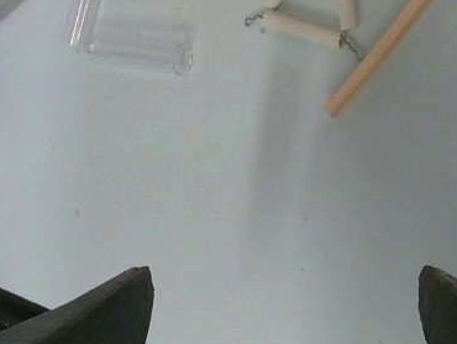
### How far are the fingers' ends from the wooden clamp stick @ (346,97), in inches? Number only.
6.5

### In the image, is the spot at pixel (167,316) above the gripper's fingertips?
no

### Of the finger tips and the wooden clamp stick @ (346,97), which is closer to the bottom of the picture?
the finger tips

